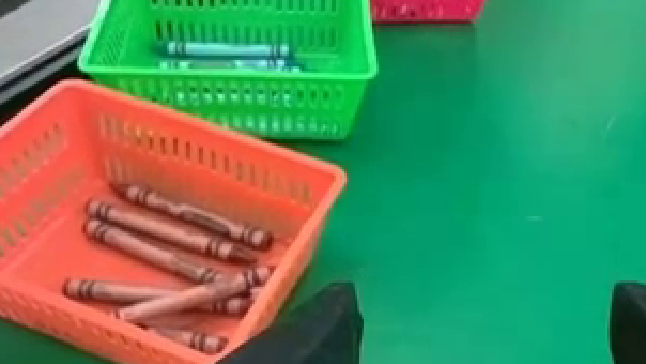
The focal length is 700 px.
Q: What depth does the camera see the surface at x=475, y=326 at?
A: 14.1 inches.
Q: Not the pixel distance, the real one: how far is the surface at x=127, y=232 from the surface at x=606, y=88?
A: 14.4 inches.
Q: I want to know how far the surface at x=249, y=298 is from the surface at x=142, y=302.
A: 2.0 inches.
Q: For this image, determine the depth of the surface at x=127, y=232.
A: 15.2 inches.
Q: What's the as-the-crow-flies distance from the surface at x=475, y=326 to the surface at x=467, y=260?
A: 1.7 inches.
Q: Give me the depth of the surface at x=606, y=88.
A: 20.5 inches.
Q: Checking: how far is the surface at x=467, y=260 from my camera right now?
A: 15.3 inches.
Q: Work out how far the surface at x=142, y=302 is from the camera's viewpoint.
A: 13.7 inches.
